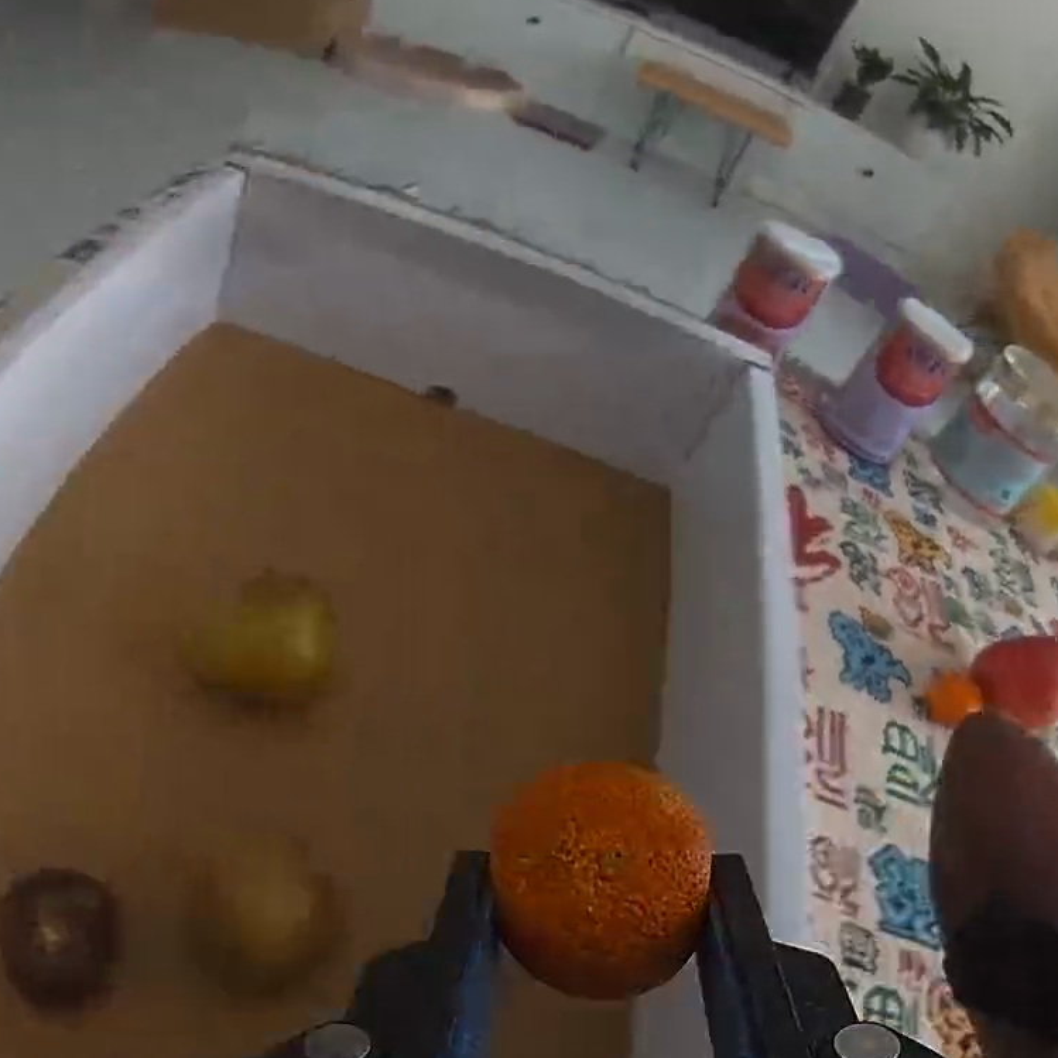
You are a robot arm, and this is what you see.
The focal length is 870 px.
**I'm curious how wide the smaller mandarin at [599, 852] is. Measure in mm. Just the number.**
29

